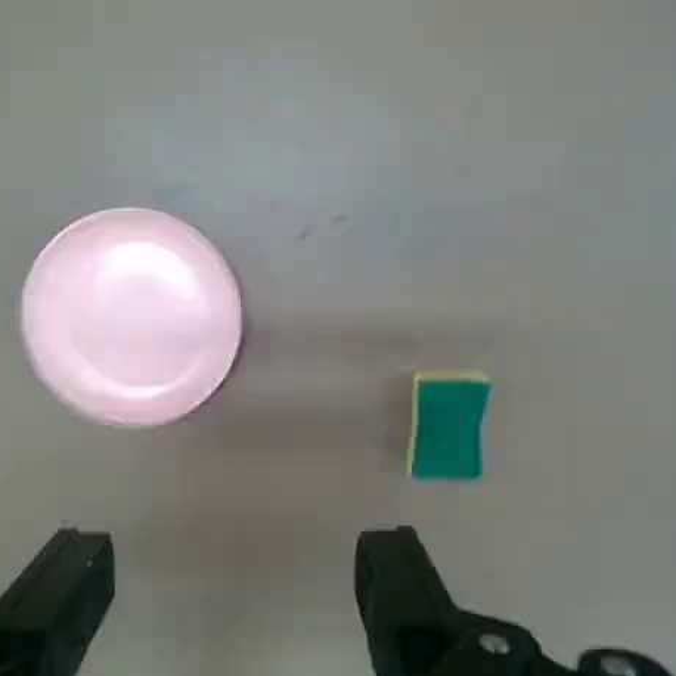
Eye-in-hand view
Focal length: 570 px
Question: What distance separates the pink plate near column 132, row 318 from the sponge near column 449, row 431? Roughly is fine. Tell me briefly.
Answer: 319 millimeters or so.

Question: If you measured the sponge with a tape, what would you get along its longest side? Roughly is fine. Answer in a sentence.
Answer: I'd put the sponge at 103 millimeters.

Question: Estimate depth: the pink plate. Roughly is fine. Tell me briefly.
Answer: Looks like 538 millimeters.

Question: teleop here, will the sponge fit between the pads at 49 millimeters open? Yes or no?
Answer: No

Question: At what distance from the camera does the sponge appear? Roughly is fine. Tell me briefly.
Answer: About 542 millimeters.

